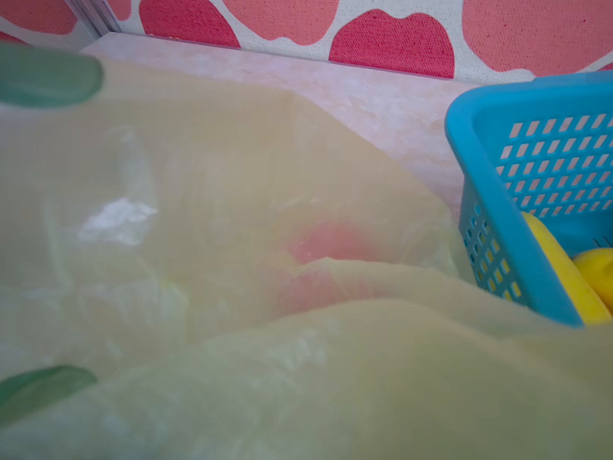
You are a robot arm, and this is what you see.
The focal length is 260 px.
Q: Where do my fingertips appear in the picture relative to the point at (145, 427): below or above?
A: above
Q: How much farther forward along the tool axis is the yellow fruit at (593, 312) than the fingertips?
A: 1.6 in
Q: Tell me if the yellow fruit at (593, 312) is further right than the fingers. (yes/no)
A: yes
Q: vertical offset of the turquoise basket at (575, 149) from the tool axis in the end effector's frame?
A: 2.0 in up
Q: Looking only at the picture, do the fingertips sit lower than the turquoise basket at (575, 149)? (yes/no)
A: yes
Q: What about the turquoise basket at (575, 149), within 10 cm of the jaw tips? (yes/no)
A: no
